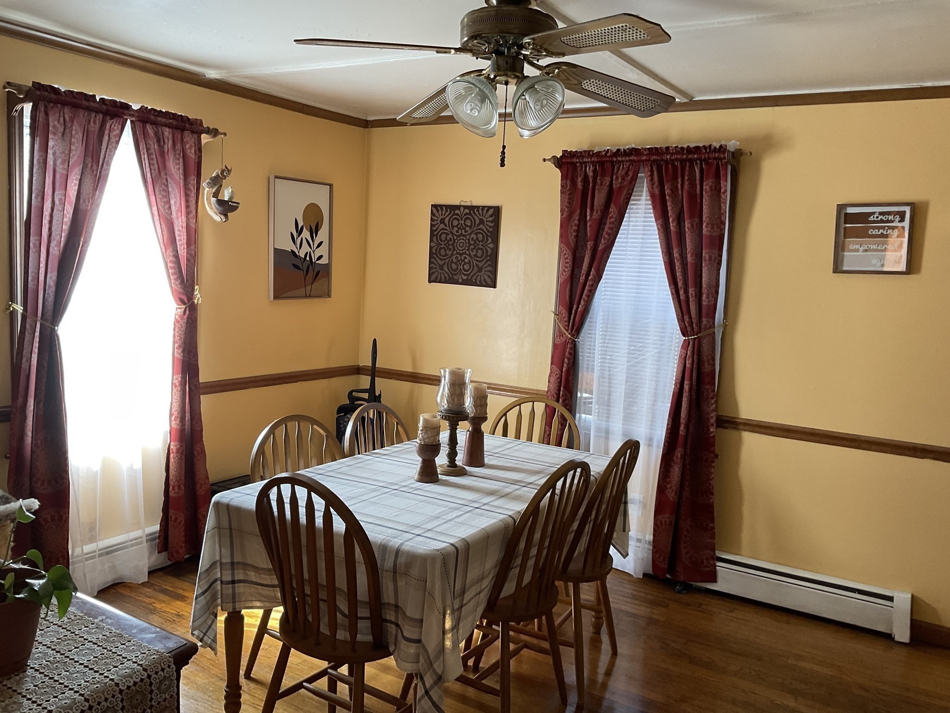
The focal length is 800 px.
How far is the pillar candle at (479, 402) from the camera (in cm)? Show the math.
Endpoints: (478, 383), (477, 417)
True size ~ 14.0 cm
Apparent size = sqrt((478 - 477)**2 + (417 - 383)**2) = 34 px
Distance from the camera = focal length * true size / apparent size = 800 * 14.0 / 34 = 329.4 cm
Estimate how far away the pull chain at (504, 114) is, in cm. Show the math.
Endpoints: (506, 80), (502, 167)
True size ~ 26.6 cm
Apparent size = sqrt((506 - 502)**2 + (167 - 80)**2) = 87 px
Distance from the camera = focal length * true size / apparent size = 800 * 26.6 / 87 = 244.6 cm
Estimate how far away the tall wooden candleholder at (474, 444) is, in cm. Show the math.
Endpoints: (476, 416), (473, 467)
True size ~ 21.0 cm
Apparent size = sqrt((476 - 473)**2 + (467 - 416)**2) = 51 px
Distance from the camera = focal length * true size / apparent size = 800 * 21.0 / 51 = 329.4 cm
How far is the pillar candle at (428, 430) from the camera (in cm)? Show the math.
Endpoints: (428, 413), (428, 444)
True size ~ 11.7 cm
Apparent size = 444 - 413 = 31 px
Distance from the camera = focal length * true size / apparent size = 800 * 11.7 / 31 = 301.9 cm
